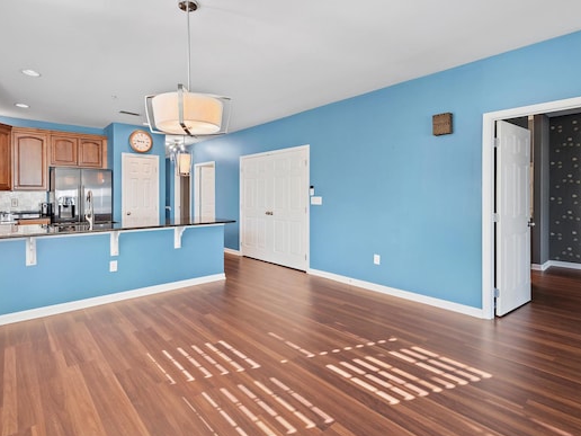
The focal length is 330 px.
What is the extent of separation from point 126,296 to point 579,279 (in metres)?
6.14

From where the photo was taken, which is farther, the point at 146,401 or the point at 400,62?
the point at 400,62

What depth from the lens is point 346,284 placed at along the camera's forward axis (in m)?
4.69

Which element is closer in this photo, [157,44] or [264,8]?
[264,8]

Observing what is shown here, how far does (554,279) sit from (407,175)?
297 centimetres

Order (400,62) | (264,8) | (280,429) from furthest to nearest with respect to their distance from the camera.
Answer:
1. (400,62)
2. (264,8)
3. (280,429)

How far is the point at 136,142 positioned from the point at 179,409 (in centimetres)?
526

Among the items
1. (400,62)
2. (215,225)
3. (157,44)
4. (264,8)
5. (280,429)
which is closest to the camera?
(280,429)

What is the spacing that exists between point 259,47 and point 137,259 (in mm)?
2792

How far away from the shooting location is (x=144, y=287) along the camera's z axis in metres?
4.01

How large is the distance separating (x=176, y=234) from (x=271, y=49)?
2.56m

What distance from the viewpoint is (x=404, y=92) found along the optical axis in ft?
13.0

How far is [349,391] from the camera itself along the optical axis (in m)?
2.20

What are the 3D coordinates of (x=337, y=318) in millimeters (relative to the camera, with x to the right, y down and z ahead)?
(454, 994, 3444)

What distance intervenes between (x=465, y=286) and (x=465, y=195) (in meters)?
0.94

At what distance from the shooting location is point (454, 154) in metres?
3.61

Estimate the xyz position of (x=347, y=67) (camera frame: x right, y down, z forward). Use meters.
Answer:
(0.58, -1.57, 3.40)

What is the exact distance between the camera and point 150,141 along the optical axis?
6179 mm

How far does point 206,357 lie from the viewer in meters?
2.55

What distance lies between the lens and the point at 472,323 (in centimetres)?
337

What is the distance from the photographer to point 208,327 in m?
3.12

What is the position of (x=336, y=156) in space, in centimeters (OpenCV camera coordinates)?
(64, -90, 477)

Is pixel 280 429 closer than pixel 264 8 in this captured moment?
Yes
